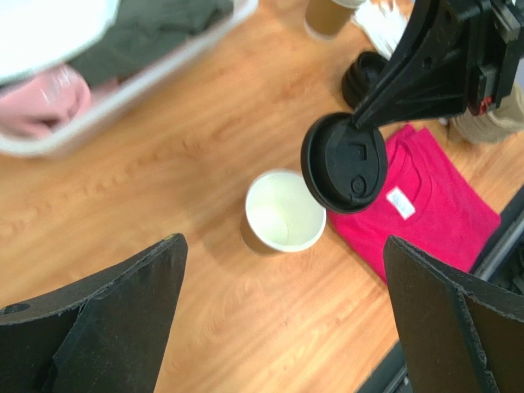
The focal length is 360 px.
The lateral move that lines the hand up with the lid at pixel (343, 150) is 1.8 inches right.
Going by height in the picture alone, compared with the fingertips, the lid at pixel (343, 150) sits higher.
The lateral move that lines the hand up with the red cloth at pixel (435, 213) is 8.8 inches right.
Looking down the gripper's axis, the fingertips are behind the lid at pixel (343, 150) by 5.4 inches.
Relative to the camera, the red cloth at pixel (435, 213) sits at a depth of 21.0 inches.
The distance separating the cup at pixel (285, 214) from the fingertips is 11.0 inches.
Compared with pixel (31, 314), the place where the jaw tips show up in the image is higher.
